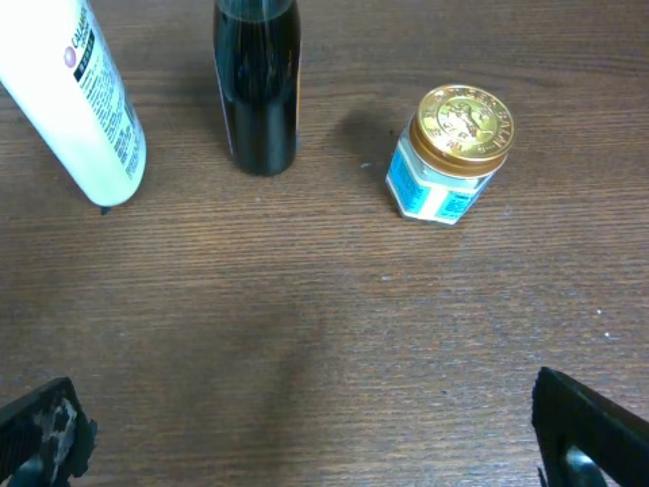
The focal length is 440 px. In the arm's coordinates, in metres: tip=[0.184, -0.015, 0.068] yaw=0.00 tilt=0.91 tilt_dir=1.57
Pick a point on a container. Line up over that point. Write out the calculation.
Container: pixel (456, 142)
Spot straight below the gripper: (286, 432)
Gap right in the image ≈ 0.062 m
Gap up in the image ≈ 0.095 m
Image right, in the arm's axes = (cos(yaw), sin(yaw)) = (cos(0.00), sin(0.00)) = (1.000, 0.000)
Image up, in the arm's axes = (-sin(yaw), cos(yaw)) = (0.000, 1.000)
Move = gap right * image right + gap up * image up = 0.062 * (1.000, 0.000) + 0.095 * (0.000, 1.000) = (0.062, 0.095) m
New position = tip + move = (0.184, -0.015) + (0.062, 0.095) = (0.246, 0.080) m
Length of the move = sqrt(0.062^2 + 0.095^2) = 0.113 m
Lined up before moving (within 0.02 m)? 0.113 >= 0.02, so no
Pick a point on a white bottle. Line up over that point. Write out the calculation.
White bottle: pixel (38, 39)
Spot straight below the gripper: (286, 432)
Gap right in the image ≈ -0.074 m
Gap up in the image ≈ 0.098 m
Image right, in the arm's axes = (cos(yaw), sin(yaw)) = (cos(0.00), sin(0.00)) = (1.000, 0.000)
Image up, in the arm's axes = (-sin(yaw), cos(yaw)) = (0.000, 1.000)
Move = gap right * image right + gap up * image up = -0.074 * (1.000, 0.000) + 0.098 * (0.000, 1.000) = (-0.074, 0.098) m
New position = tip + move = (0.184, -0.015) + (-0.074, 0.098) = (0.110, 0.083) m
Length of the move = sqrt((-0.074)^2 + 0.098^2) = 0.123 m
Lined up before moving (within 0.02 m)? 0.123 >= 0.02, so no
